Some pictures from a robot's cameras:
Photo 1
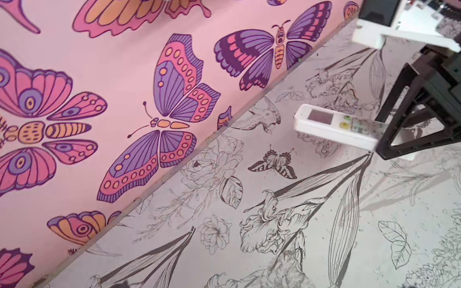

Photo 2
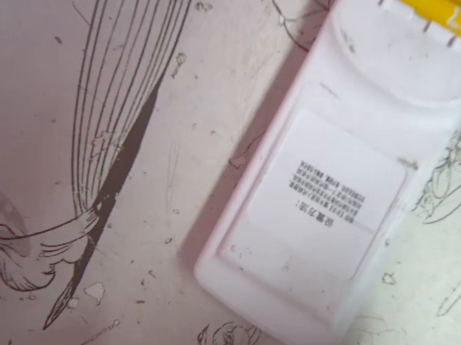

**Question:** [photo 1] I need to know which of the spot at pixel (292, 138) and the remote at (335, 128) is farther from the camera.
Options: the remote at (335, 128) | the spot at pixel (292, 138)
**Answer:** the spot at pixel (292, 138)

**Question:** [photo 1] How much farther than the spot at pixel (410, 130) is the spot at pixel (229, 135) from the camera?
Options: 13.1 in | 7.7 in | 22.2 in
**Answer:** 13.1 in

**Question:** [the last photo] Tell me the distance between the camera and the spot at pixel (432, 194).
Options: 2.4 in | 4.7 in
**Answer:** 4.7 in

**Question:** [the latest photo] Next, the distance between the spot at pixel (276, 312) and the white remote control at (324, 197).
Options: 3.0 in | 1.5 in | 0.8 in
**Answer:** 1.5 in

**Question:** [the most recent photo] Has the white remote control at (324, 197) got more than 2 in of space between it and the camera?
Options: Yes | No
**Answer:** Yes

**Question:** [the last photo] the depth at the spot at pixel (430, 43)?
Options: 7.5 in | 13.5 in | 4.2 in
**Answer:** 4.2 in

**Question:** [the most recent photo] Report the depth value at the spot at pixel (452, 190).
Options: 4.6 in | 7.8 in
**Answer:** 4.6 in

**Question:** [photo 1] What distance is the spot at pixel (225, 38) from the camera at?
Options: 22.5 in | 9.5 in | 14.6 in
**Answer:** 22.5 in

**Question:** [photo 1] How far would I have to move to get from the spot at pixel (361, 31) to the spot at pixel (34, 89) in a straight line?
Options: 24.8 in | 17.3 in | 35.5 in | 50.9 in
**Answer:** 17.3 in

